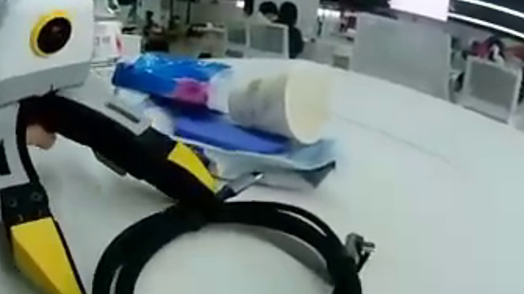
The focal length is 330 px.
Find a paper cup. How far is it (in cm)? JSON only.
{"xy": [288, 102], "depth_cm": 27.3}
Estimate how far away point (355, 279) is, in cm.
13.2
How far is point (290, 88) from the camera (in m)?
0.27
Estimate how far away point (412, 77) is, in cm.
123.1
